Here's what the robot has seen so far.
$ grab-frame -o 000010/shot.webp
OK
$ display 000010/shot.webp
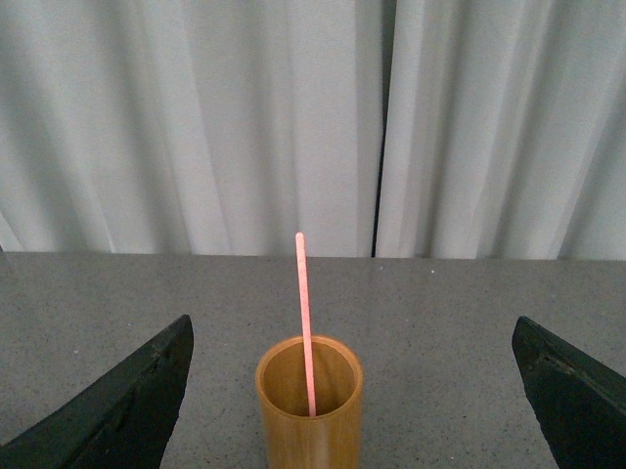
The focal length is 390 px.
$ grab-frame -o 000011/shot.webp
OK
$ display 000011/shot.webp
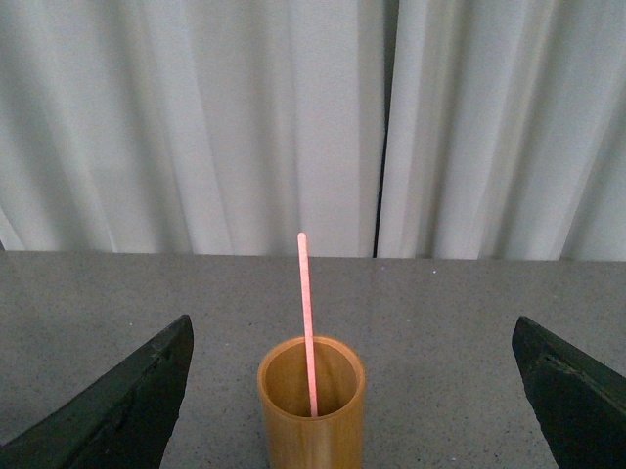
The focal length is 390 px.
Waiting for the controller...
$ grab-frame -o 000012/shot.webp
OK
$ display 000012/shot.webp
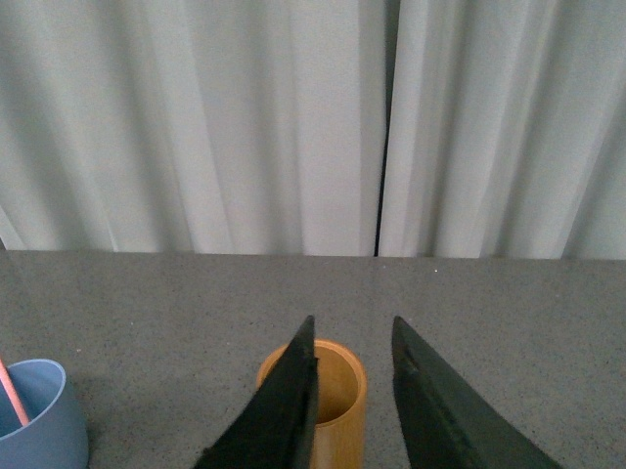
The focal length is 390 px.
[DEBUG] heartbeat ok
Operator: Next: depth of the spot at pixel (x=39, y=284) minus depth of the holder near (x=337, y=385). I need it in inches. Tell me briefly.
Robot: The spot at pixel (x=39, y=284) is 11.5 inches farther back.
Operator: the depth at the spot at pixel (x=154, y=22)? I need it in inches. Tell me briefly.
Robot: Estimated at 19.6 inches.
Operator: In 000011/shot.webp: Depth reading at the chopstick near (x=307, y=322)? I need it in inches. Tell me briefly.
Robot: 12.2 inches or so.
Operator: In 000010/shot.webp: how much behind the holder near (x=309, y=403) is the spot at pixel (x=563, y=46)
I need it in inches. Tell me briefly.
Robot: Estimated 7.5 inches.
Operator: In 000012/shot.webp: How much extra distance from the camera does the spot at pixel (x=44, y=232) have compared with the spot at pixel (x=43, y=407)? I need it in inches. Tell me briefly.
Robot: By about 14.5 inches.
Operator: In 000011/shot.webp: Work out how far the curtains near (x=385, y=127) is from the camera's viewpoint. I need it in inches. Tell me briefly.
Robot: Close to 22.5 inches.
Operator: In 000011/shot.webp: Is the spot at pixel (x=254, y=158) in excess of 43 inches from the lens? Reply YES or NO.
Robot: NO
